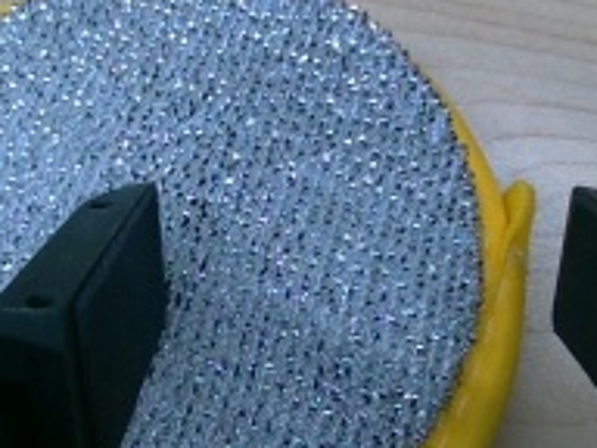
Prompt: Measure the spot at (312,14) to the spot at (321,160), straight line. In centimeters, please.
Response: About 2.7 cm, straight-line.

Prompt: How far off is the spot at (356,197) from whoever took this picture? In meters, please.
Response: I'd estimate 0.105 m.

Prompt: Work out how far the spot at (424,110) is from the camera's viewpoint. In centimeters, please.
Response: 11.0 cm or so.

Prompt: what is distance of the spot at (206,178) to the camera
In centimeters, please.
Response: The spot at (206,178) sits about 10.8 cm away.

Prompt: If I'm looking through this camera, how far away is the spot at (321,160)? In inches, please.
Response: Its depth is about 4.2 in.

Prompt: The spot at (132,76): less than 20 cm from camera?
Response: yes

